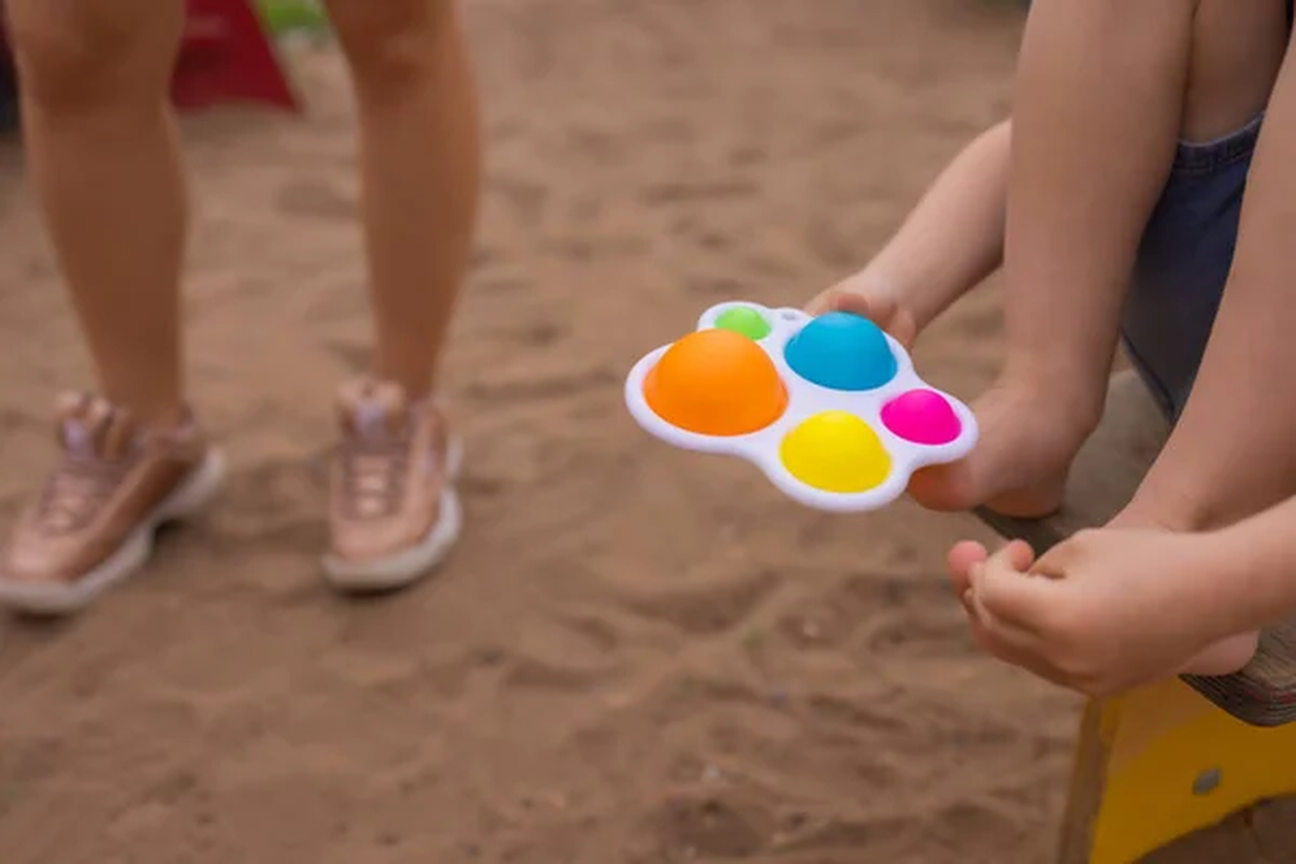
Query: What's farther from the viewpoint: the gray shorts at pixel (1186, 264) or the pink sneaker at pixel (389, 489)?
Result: The pink sneaker.
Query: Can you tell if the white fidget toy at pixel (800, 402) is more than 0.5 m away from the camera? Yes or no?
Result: Yes.
